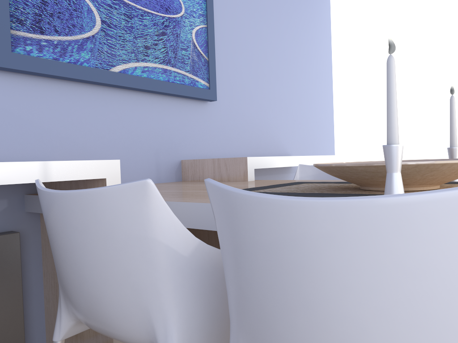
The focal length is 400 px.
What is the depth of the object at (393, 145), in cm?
82.8
